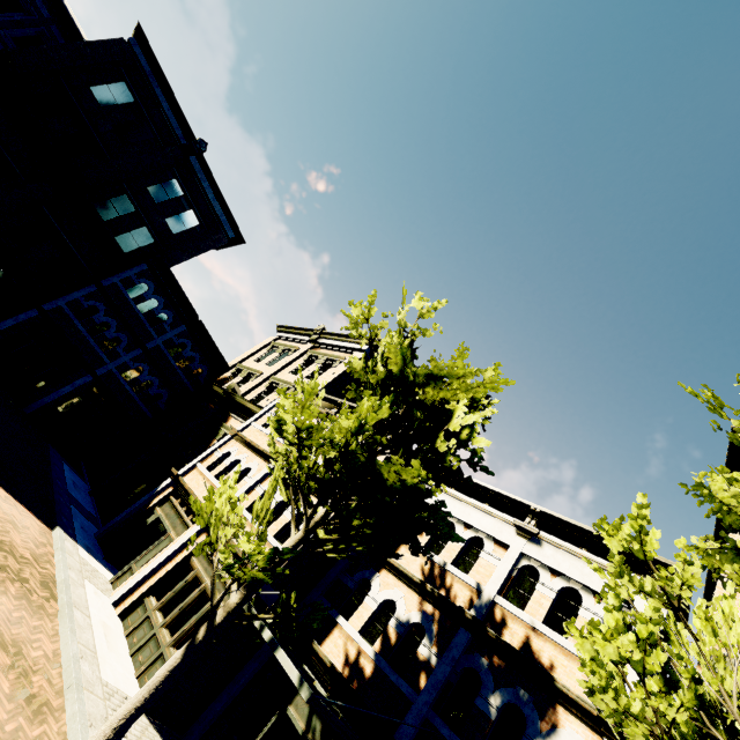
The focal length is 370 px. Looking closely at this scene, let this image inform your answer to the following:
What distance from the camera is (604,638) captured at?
434 centimetres

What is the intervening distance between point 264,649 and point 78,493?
11.8 meters

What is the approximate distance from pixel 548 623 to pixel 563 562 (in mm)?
1448

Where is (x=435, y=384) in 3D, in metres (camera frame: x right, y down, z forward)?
(1.45, 0.32, 8.20)

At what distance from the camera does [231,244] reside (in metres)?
26.4

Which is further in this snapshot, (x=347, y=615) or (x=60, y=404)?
(x=60, y=404)

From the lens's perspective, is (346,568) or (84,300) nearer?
(346,568)

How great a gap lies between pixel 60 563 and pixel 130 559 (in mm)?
4246

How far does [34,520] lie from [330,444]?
1012 centimetres

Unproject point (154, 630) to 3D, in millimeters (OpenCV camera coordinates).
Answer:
(-5737, 6937, 9844)

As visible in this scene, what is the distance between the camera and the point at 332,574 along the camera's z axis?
11.0 meters

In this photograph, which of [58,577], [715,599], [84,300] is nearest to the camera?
[715,599]

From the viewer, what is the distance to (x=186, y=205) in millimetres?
22875

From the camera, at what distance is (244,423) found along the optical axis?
56.3 ft

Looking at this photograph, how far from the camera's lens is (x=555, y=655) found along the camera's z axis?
25.8 ft

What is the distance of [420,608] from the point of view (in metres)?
9.55

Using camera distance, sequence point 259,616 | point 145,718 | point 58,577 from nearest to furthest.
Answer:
point 259,616
point 145,718
point 58,577

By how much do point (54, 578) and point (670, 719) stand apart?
1249 centimetres

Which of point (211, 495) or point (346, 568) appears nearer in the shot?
point (211, 495)

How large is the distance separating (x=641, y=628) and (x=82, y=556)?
14245 mm

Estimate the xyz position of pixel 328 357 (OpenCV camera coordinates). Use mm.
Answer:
(-2428, -718, 21891)

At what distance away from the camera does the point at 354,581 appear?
10750mm

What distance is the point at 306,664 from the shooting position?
948 cm
